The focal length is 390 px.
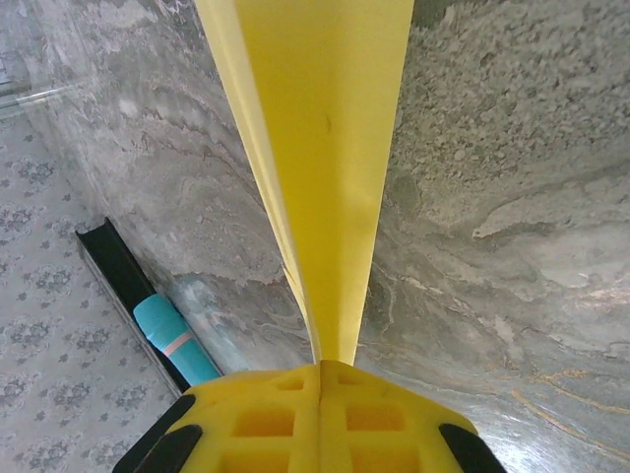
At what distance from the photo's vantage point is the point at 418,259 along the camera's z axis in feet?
0.430

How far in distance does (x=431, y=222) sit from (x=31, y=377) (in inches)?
27.49

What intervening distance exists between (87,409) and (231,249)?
54.7 centimetres

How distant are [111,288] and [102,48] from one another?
0.348 m

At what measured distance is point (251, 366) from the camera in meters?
0.356

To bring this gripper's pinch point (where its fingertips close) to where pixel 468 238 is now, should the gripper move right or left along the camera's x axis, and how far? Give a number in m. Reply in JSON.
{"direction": "right", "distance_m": 0.043}

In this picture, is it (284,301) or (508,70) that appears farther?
(284,301)

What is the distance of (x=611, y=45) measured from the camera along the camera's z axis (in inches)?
2.71

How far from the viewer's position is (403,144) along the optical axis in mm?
112

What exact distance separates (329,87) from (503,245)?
0.063m

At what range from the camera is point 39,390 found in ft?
1.920

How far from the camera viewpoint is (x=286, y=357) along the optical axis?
0.899 ft

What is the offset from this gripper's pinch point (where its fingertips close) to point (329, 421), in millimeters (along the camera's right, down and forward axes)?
(1, -4, -29)

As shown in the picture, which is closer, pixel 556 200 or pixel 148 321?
pixel 556 200

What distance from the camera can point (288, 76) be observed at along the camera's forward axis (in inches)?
3.80

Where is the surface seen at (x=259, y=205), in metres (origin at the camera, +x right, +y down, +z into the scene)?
(-0.029, -0.016, 0.194)

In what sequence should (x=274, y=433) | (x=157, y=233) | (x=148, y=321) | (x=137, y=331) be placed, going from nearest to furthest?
(x=274, y=433) < (x=157, y=233) < (x=148, y=321) < (x=137, y=331)

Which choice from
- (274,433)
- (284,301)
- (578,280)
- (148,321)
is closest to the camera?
(274,433)

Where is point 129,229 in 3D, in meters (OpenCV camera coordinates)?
(-0.222, -0.009, 0.455)

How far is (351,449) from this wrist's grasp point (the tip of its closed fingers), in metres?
0.037

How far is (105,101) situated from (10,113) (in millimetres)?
502

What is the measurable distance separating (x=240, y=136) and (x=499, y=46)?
114 millimetres

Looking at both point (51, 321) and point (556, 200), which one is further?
point (51, 321)

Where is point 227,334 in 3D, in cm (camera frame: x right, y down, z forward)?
(-8.3, 9.2, 36.2)

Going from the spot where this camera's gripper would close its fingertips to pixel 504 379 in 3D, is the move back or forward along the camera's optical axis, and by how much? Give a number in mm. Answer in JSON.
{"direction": "forward", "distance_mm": 36}

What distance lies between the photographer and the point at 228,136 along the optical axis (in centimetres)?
18.2

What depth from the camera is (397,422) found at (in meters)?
0.070
